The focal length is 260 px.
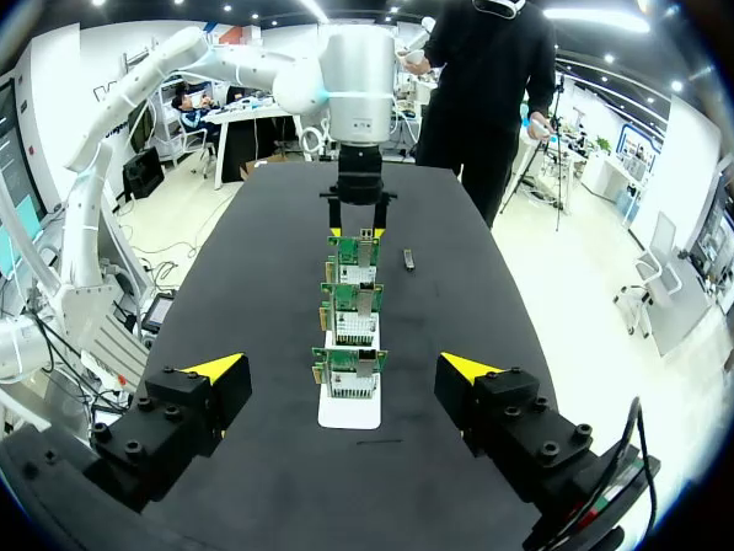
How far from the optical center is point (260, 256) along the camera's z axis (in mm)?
493

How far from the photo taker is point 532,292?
1.509m

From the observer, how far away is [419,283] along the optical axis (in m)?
0.461

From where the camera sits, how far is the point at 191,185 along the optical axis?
227.7 cm

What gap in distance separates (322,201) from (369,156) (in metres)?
0.292

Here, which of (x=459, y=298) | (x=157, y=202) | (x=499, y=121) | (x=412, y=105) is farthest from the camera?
(x=412, y=105)

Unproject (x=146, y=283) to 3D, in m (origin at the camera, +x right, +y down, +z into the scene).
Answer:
(-1.392, 0.064, 1.216)

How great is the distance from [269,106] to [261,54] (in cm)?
162.4

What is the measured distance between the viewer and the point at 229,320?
0.388 m

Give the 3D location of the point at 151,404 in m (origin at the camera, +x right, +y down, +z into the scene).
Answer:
(-0.071, 0.044, 0.056)

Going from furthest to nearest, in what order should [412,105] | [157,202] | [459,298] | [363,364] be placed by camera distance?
[412,105] > [157,202] > [459,298] > [363,364]

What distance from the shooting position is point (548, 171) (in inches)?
118.06

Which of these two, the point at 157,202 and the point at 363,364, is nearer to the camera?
the point at 363,364

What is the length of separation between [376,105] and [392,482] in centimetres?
48.9

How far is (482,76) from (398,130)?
1.811m

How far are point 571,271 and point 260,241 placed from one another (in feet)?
7.415

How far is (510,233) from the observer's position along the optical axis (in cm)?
193.9

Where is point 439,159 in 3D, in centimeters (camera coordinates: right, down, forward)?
(31.0, -48.5, 98.7)

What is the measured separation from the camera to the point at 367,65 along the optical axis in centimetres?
26.1

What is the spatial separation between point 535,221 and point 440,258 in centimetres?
223.9

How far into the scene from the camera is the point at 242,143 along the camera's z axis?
6.629ft

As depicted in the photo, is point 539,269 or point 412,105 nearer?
point 539,269

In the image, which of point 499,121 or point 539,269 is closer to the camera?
point 499,121
